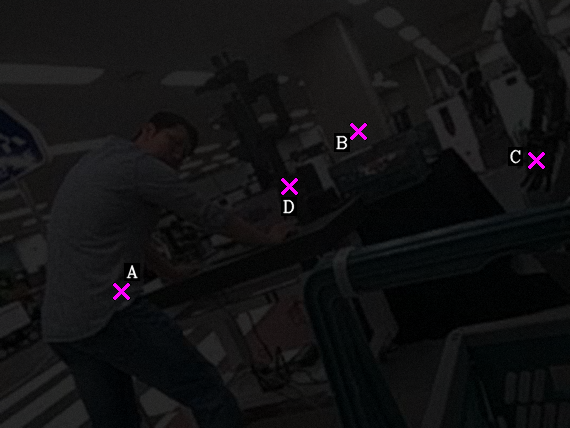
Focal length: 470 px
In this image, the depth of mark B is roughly 19.5 ft.
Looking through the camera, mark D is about 6.9 ft away.
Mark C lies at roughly 7.6 ft from the camera.
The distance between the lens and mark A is 5.1 ft.
